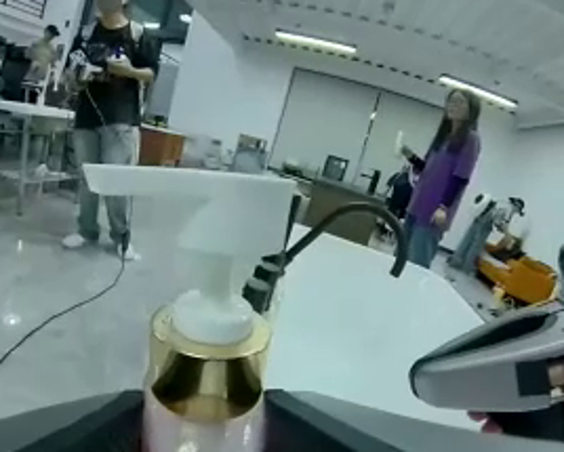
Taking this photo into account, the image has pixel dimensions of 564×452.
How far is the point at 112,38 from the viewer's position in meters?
1.39

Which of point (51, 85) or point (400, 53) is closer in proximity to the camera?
point (51, 85)

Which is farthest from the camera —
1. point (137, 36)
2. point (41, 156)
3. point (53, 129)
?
point (41, 156)

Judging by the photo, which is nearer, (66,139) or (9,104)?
(9,104)

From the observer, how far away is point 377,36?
407.6cm

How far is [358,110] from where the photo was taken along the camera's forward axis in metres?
5.18

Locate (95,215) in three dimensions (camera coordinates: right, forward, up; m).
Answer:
(-1.147, 1.758, 0.073)

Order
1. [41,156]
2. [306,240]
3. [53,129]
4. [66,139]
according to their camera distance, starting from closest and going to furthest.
[306,240] < [53,129] < [41,156] < [66,139]

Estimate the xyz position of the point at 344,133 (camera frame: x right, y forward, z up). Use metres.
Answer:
(1.040, 5.252, 1.503)

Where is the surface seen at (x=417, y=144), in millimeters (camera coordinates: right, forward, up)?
(2280, 5293, 1347)

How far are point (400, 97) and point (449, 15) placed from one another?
1.99 metres

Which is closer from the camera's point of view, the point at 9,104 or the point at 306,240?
the point at 306,240

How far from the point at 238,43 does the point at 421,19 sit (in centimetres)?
284.9

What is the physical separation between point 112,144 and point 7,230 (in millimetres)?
912

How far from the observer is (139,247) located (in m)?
2.03

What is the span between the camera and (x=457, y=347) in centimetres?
18.6

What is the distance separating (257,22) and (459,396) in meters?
5.28

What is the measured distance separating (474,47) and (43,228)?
5.09 metres

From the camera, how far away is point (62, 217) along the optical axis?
6.559ft

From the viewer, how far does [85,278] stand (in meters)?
1.42

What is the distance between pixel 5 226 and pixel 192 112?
161.71 inches

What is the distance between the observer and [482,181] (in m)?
5.40

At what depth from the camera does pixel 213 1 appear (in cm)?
393.7
